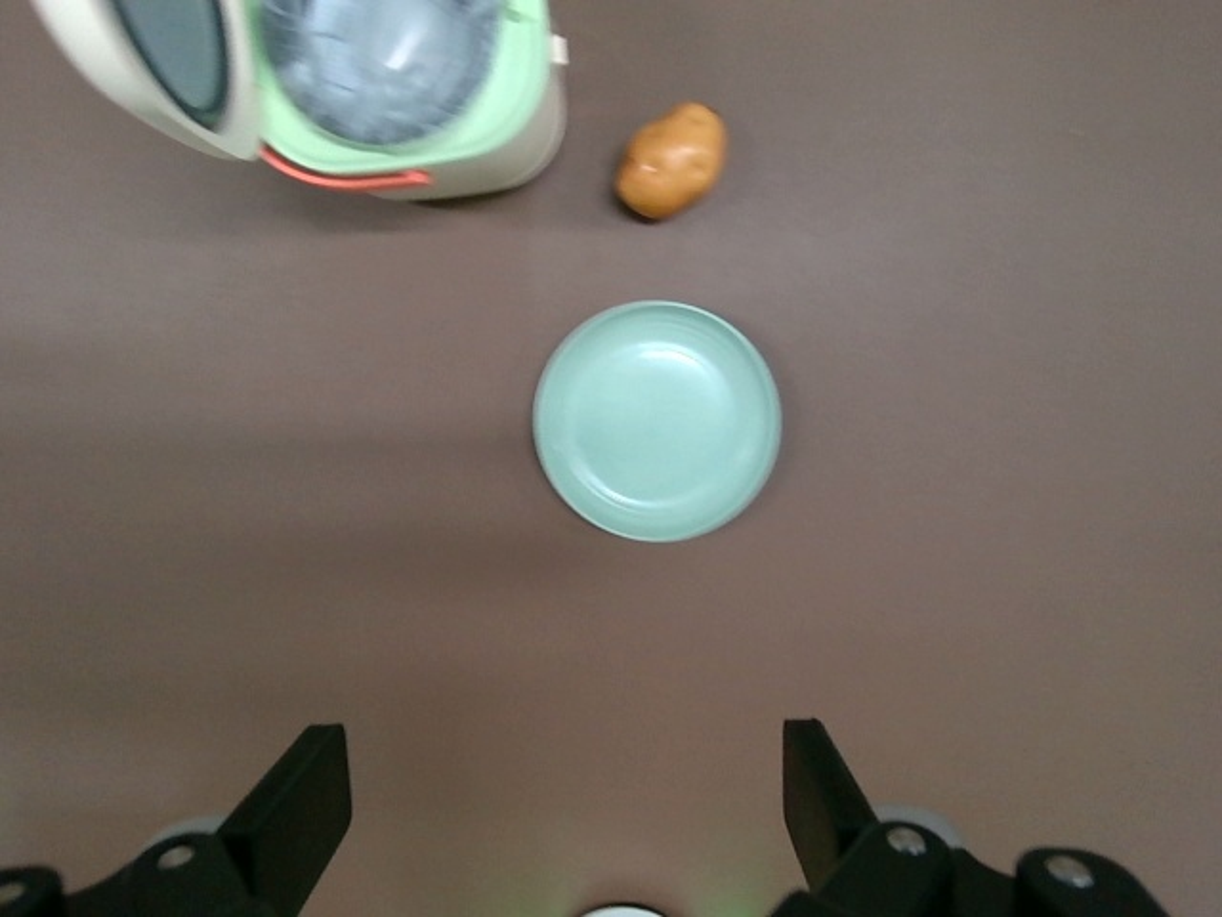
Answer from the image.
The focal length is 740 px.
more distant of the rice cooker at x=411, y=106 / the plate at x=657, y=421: The plate.
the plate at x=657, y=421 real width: 21.1 cm.
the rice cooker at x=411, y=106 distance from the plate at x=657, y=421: 30.7 cm.
